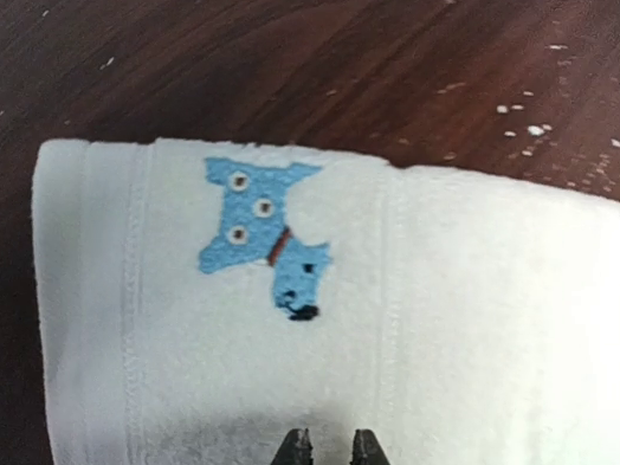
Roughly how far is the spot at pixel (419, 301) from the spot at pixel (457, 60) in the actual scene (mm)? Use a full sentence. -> The straight-line distance between the spot at pixel (419, 301) and the spot at pixel (457, 60) is 95 millimeters.
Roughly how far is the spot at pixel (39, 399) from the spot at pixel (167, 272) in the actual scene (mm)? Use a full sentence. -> The straight-line distance between the spot at pixel (39, 399) and the spot at pixel (167, 272) is 76 millimeters.
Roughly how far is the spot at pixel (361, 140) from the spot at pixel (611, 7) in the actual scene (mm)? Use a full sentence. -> The straight-line distance between the spot at pixel (361, 140) and the spot at pixel (611, 7) is 173 millimeters.
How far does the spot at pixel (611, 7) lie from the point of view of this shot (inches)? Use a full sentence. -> The camera is separated from the spot at pixel (611, 7) by 5.9 inches.
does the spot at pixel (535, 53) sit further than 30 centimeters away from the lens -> No.
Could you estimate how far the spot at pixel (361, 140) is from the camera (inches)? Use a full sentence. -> Looking through the camera, the spot at pixel (361, 140) is about 5.1 inches away.
